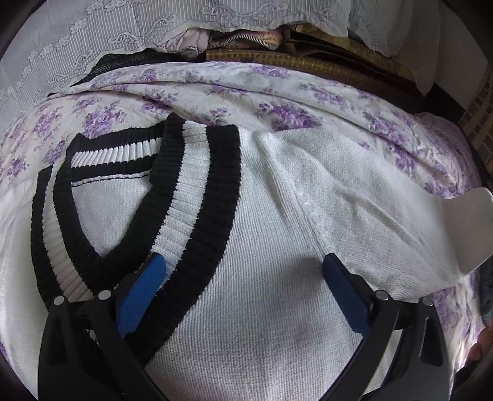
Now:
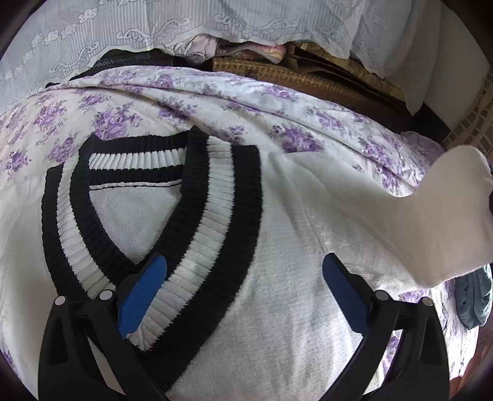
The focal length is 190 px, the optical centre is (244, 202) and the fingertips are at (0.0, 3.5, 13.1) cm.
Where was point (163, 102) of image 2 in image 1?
[146, 96]
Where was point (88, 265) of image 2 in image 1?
[63, 258]
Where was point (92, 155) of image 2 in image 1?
[76, 154]
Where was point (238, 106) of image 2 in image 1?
[221, 89]
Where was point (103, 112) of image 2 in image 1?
[93, 113]
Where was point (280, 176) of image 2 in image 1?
[265, 157]
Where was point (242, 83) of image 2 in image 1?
[226, 66]
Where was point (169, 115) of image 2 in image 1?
[152, 107]
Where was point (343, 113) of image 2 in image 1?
[345, 89]
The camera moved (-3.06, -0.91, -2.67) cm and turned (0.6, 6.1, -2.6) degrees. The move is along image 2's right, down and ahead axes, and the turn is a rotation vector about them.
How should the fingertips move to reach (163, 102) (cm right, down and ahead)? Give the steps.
Same point in image 1: (146, 96)
Lens distortion: too large to triangulate
Depth ≈ 19.6 cm
Right of the camera ≈ -10.0 cm
Down from the camera ≈ -12.3 cm
Offset = (right, down, depth) - fingertips = (-10.0, -12.3, 19.6) - (0.0, 3.5, 13.1) = (-10.0, -15.8, 6.5) cm
Would closing now pinch that exact spot? no
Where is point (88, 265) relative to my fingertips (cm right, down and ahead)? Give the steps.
Same point in image 1: (63, 258)
Lens distortion: too large to triangulate
Depth ≈ 9.8 cm
Right of the camera ≈ -11.3 cm
Down from the camera ≈ 4.5 cm
Offset = (right, down, depth) - fingertips = (-11.3, 4.5, 9.8) - (0.0, 3.5, 13.1) = (-11.3, 1.0, -3.3) cm
Would closing now pinch that exact spot? no
